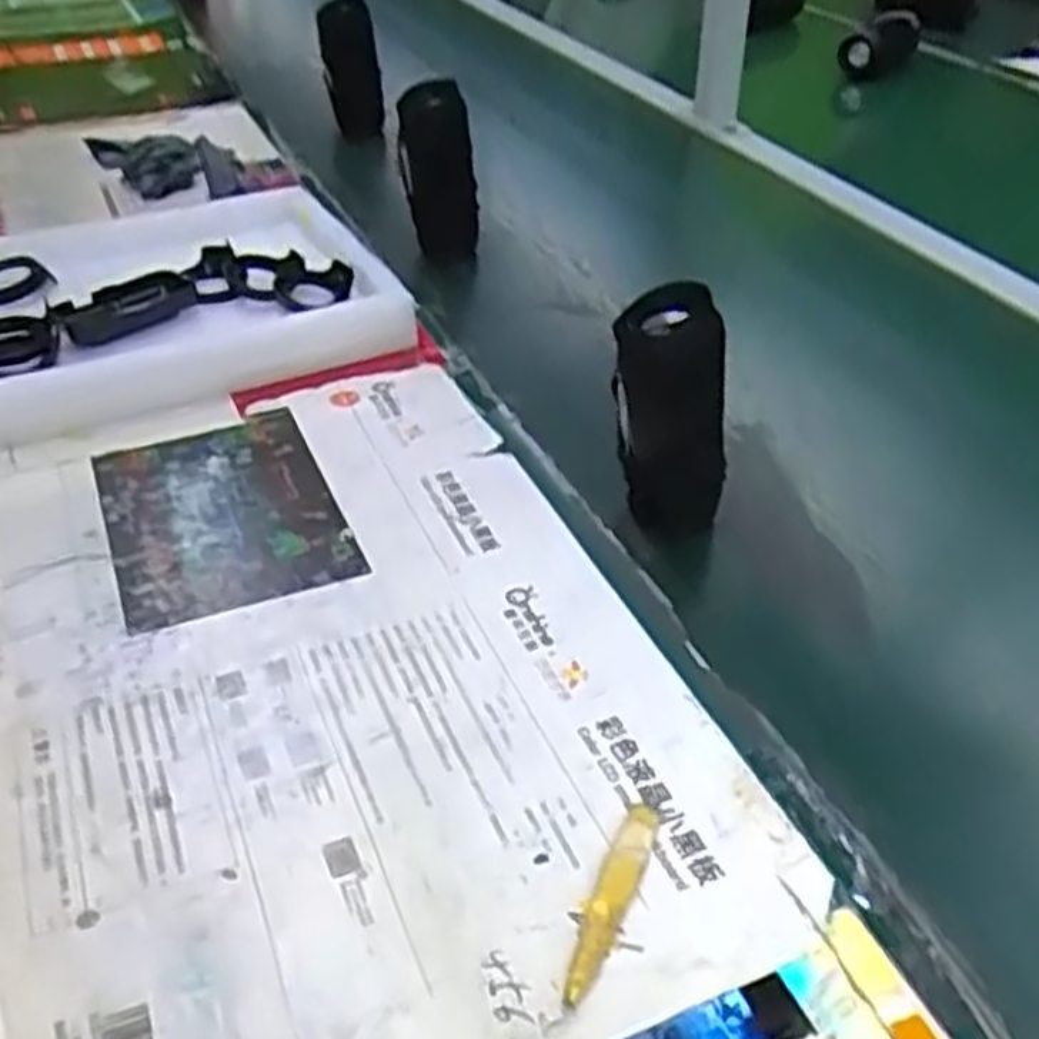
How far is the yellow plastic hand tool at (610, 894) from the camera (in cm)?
48.1
